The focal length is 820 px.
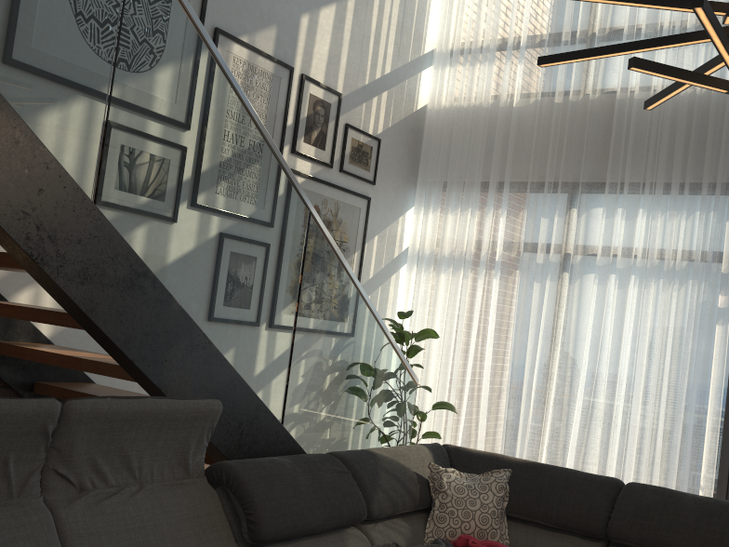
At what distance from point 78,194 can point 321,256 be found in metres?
1.25

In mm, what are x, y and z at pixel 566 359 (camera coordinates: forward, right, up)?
(5340, 1327, -564)

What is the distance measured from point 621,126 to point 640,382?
5.47 feet

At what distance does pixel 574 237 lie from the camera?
544 cm

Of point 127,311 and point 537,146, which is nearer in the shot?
point 127,311

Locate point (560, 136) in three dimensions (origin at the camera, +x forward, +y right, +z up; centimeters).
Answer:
(573, 137, 96)

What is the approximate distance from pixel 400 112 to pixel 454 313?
1.53 metres

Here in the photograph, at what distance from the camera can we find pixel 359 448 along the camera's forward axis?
12.9ft

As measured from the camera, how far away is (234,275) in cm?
318

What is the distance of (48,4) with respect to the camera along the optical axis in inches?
98.0

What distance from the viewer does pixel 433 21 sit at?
639cm

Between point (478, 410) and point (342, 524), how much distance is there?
2796mm

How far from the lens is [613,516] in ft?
11.3

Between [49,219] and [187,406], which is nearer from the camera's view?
[49,219]

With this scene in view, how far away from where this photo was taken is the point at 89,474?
251 cm

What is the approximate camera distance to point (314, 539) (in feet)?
9.95

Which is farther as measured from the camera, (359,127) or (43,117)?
(359,127)

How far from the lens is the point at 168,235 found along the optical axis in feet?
9.53

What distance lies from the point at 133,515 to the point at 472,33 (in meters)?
4.65

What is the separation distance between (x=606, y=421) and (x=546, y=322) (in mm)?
772

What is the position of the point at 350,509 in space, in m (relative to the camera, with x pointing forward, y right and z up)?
(3.17, -0.06, -0.91)

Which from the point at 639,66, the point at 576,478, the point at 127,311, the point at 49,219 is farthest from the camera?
the point at 576,478

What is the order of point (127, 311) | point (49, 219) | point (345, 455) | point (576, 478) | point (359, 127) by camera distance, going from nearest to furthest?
point (49, 219) → point (127, 311) → point (345, 455) → point (576, 478) → point (359, 127)
